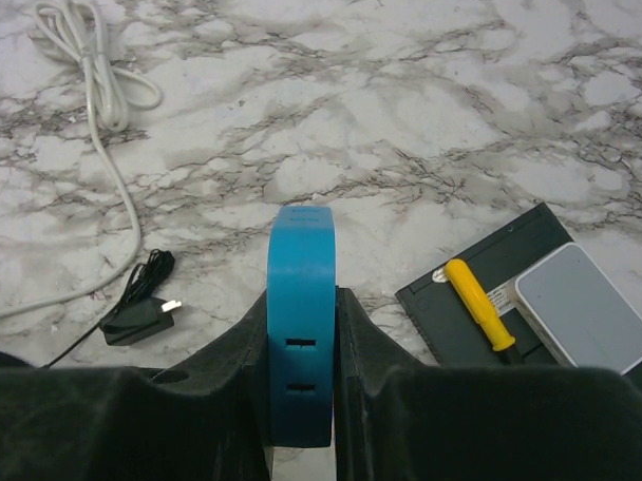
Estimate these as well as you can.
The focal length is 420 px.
Input: Quick one: how much further out is the yellow screwdriver at pixel x=479, y=306 than the blue socket strip at pixel x=300, y=346?
Output: It's 23.6cm farther away.
Input: Quick one: how much further out is the black charger at pixel x=136, y=315 than pixel x=378, y=377?
Output: It's 28.7cm farther away.
Input: Quick one: how much further out is pixel x=486, y=143 than pixel x=501, y=279?
Output: It's 6.0cm farther away.
Input: distance from camera to the grey box at pixel x=585, y=306?
Output: Somewhere near 32.4cm.
